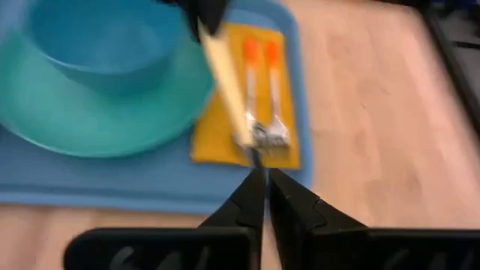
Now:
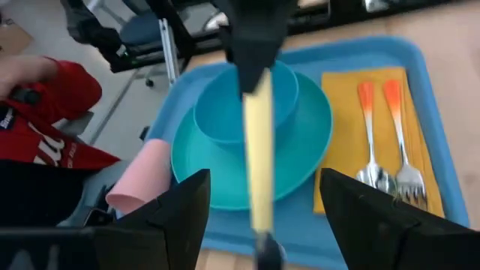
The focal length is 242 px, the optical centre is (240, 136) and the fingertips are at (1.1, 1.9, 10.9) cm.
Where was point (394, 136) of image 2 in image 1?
[269, 92]
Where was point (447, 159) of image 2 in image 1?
[306, 118]
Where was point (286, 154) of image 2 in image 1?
[161, 97]
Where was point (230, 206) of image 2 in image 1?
[77, 151]
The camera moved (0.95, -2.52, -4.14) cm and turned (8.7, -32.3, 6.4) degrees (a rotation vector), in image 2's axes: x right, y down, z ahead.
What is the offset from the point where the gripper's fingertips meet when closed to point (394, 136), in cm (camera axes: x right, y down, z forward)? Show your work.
In image 1: (269, 92)
Lens distortion: small
Without the rotation = (269, 92) rotated by (-8.7, 32.3, -6.4) degrees = (429, 111)
Disparity in x = 429 - 394 = 35 px
Pixels from centre = 429 - 240 = 189 px
Depth = (focal length * move right - pixels from centre * move ahead) / disparity = (242 * 0.95 - 189 * (-4.14)) / 35 = (229.9 - (-782.46)) / 35 = 1012.36 / 35 = 28.9 cm
Right of the camera: about 18.6 cm
Down from the camera: about -0.1 cm
Offset = (right, down, depth) - fingertips = (18.6, -0.1, 28.9) - (1.1, 1.9, 10.9) = (17.5, -2.0, 18.0) cm
Between the fingers? no
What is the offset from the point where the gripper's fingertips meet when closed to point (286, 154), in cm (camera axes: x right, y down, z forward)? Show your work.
In image 1: (161, 97)
Lens distortion: small
Without the rotation = (161, 97) rotated by (-8.7, 32.3, -6.4) degrees = (300, 136)
Disparity in y = 136 - 154 = -18 px
Pixels from centre = 136 - 136 = 0 px
Depth = (focal length * move down - pixels from centre * move ahead) / disparity = (242 * (-2.52) - 0 * (-4.14)) / (-18) = (-609.84 - 0) / (-18) = -609.84 / (-18) = 33.9 cm
Right of the camera: about 6.3 cm
Down from the camera: about 2.4 cm
Offset = (right, down, depth) - fingertips = (6.3, 2.4, 33.9) - (1.1, 1.9, 10.9) = (5.2, 0.5, 23.0) cm
Between the fingers? no
